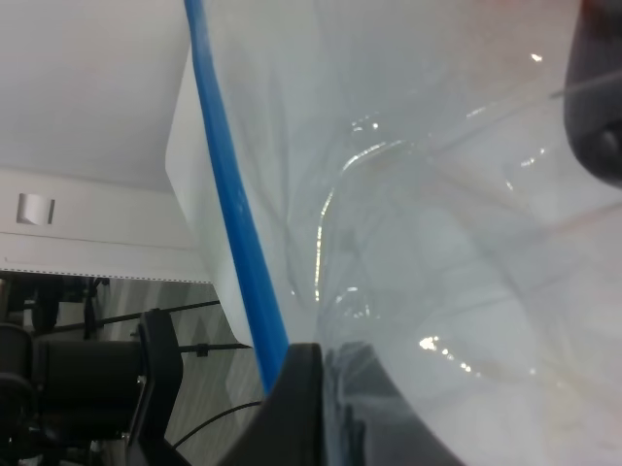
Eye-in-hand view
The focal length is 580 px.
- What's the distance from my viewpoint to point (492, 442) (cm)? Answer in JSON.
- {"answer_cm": 26.8}
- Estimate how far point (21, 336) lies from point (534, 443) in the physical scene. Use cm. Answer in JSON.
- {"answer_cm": 45.4}
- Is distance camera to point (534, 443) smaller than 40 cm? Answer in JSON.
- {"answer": true}
